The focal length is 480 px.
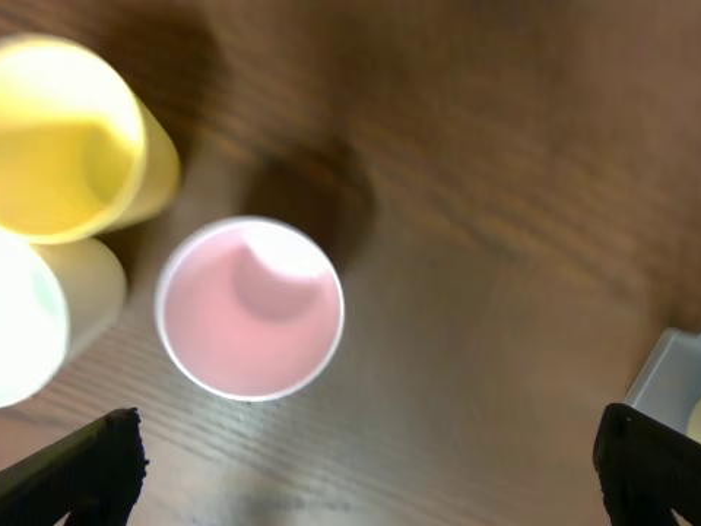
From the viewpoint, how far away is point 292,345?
24.5 centimetres

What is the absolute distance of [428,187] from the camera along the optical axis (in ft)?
0.91

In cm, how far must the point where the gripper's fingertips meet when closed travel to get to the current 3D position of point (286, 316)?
18.3

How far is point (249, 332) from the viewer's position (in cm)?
26.4

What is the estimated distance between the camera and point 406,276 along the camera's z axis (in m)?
0.28

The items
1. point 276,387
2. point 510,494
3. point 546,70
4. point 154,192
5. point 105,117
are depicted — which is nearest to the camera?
point 276,387

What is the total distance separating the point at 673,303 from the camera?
0.29 m

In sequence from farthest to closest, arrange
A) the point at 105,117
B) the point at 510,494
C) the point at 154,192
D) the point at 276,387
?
the point at 510,494
the point at 105,117
the point at 154,192
the point at 276,387

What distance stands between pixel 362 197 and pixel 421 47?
91 mm

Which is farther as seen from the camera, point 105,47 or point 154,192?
point 105,47

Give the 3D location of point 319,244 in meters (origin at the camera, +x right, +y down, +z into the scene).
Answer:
(-0.018, -0.011, 0.278)

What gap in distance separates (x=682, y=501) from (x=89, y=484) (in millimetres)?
93

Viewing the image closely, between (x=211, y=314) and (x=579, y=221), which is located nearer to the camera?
(x=211, y=314)

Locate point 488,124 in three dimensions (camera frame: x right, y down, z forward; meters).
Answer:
(0.080, -0.080, 0.274)

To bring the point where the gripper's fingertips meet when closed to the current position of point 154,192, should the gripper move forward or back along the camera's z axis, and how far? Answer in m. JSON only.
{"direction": "forward", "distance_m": 0.135}

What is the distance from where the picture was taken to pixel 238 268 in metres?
0.27

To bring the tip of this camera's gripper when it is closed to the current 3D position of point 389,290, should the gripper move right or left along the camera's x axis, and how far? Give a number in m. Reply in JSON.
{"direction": "right", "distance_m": 0.023}

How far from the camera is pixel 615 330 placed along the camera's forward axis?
29.1 centimetres

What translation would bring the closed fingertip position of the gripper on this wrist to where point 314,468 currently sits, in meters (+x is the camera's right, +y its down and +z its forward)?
(-0.023, 0.094, 0.199)

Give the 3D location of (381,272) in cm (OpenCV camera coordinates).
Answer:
(1.9, 0.6, 28.5)

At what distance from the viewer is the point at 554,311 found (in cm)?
28.8

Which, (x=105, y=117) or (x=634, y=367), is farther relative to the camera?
(x=634, y=367)

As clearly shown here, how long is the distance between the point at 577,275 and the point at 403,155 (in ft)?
0.42

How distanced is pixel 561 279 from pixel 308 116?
17.9cm

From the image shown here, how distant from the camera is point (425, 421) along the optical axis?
294 millimetres

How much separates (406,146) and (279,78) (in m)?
0.08

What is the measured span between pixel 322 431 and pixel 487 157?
0.633 feet
